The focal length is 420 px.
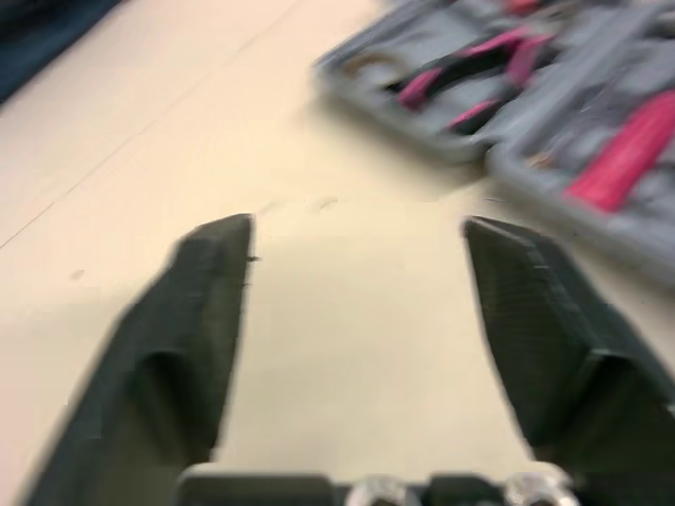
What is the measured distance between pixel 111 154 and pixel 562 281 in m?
0.346

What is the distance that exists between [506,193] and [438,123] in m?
0.064

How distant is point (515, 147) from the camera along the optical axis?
22.3cm

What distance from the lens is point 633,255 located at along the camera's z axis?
17.2 cm

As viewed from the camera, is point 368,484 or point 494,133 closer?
point 368,484

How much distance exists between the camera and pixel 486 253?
8.9 cm

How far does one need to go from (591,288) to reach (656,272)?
0.450ft

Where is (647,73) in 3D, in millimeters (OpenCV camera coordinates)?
(189, -110, 247)

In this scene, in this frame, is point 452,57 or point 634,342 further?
point 452,57

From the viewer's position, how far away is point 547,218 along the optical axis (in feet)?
0.653

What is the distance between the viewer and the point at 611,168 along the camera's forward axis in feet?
0.652

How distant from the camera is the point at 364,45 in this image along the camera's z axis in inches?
12.33

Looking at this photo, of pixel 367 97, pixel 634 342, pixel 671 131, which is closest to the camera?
pixel 634 342

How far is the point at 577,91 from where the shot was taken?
0.245 meters

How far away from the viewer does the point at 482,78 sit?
0.896ft

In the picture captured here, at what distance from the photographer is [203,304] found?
62 millimetres

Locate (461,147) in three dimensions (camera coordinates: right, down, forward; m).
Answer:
(0.067, -0.058, 0.224)

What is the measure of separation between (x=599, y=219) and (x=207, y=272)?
0.577ft

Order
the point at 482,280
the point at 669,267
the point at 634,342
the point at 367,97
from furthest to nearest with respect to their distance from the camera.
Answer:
1. the point at 367,97
2. the point at 669,267
3. the point at 482,280
4. the point at 634,342

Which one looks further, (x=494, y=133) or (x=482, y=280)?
(x=494, y=133)

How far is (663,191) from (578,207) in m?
0.047

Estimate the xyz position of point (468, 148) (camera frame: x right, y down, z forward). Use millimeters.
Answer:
(71, -57, 223)

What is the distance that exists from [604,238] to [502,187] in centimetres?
5.5
